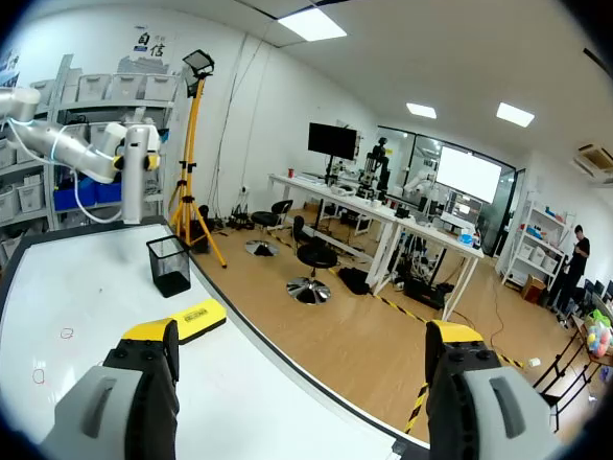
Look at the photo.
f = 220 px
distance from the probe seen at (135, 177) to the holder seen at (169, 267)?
0.19 meters
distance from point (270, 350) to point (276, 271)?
1.71 meters
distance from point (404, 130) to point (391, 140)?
0.49 meters
